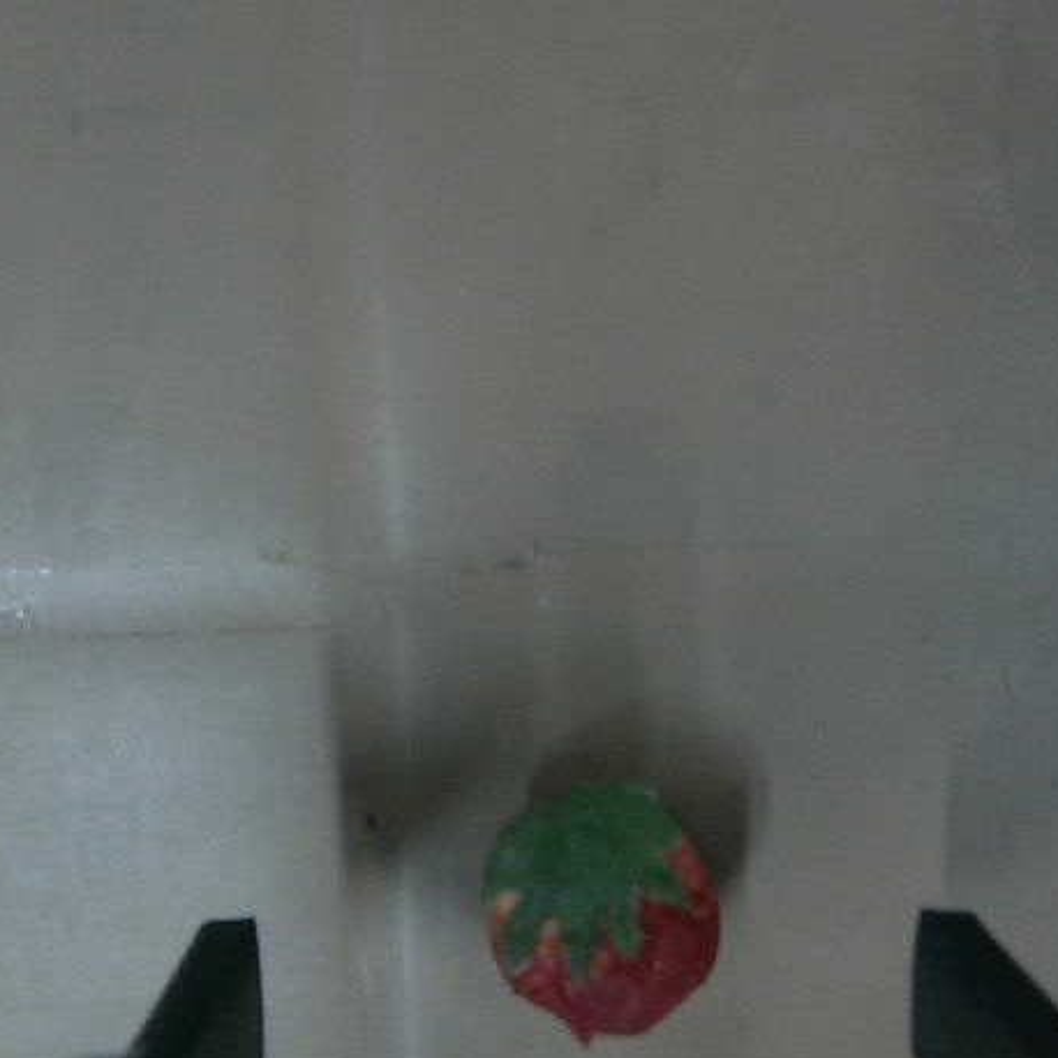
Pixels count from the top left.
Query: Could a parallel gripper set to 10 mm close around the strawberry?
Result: No
